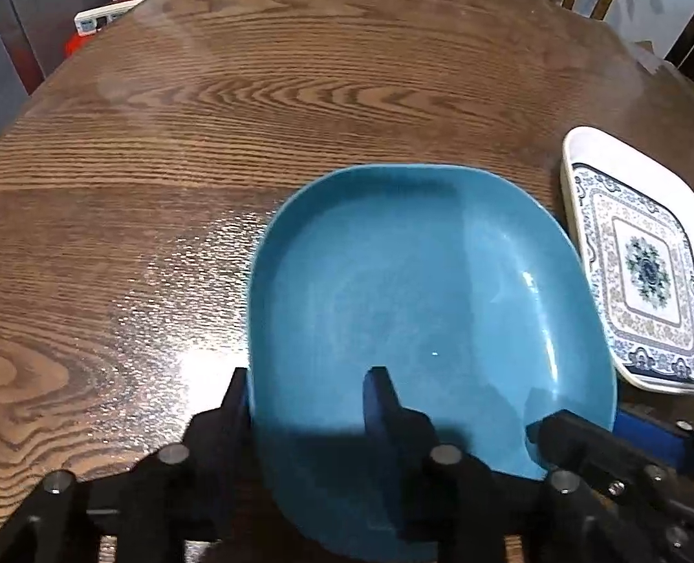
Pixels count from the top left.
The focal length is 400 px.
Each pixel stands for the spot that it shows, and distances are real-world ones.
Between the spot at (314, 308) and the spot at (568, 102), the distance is 9.6 inches.
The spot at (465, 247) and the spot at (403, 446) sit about 3.4 inches from each other.
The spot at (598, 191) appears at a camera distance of 7.5 inches.
